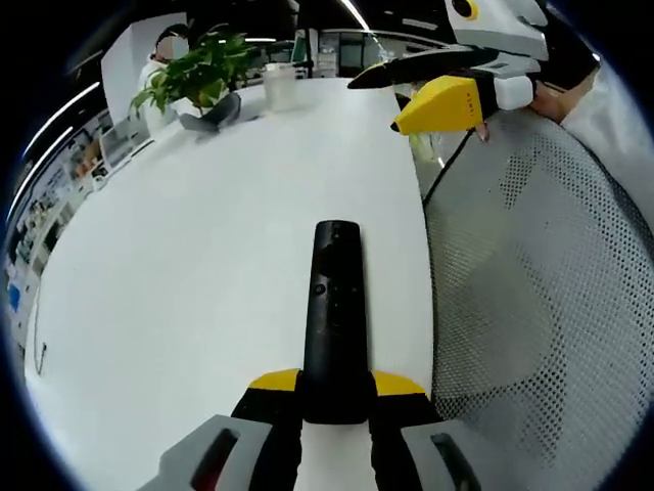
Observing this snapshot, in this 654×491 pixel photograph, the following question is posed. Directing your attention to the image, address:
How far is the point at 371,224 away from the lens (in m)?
0.202

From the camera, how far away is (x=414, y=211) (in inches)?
8.38

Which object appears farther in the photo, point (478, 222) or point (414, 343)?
point (478, 222)

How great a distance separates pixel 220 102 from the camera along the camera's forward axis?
0.399m

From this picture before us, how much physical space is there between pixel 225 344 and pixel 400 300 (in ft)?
0.444

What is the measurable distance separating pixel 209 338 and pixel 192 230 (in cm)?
13.4

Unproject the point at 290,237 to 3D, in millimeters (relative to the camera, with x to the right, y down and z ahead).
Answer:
(-43, -23, 194)

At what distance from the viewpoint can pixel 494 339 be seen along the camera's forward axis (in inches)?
4.63

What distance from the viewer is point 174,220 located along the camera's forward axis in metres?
0.217

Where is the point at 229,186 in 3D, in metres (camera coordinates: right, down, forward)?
(-0.144, -0.101, 0.249)

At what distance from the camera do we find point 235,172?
0.270 m

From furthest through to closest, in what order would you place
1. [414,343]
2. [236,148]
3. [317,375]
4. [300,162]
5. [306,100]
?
[306,100] > [236,148] > [300,162] > [414,343] > [317,375]

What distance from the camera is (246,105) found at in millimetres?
553

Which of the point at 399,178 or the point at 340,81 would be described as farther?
the point at 340,81

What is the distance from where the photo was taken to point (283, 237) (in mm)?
194

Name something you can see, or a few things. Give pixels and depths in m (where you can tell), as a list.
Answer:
- pale cup (280, 85): 0.377 m
- potted plant (199, 74)
- white table (205, 276): 0.170 m
- black remote control (335, 317): 0.135 m

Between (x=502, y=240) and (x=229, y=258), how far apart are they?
23.5cm
